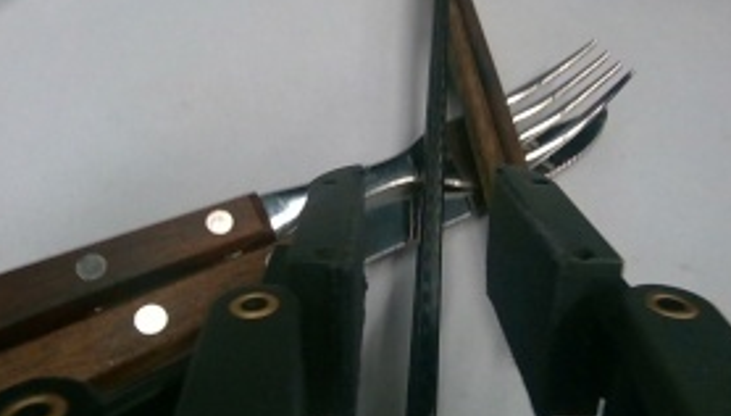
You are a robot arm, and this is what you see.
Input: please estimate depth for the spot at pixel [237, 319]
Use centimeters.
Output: 6.8 cm
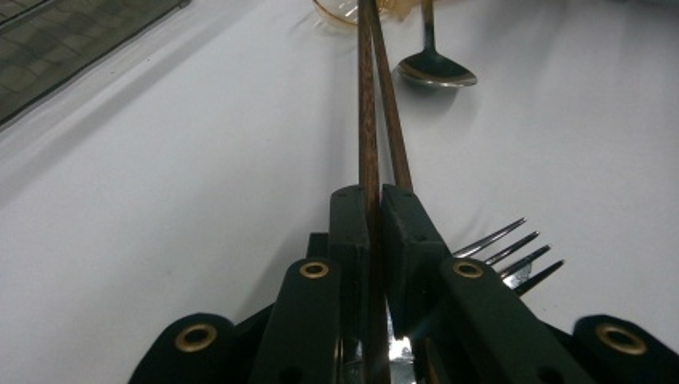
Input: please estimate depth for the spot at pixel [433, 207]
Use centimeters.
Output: 13.6 cm
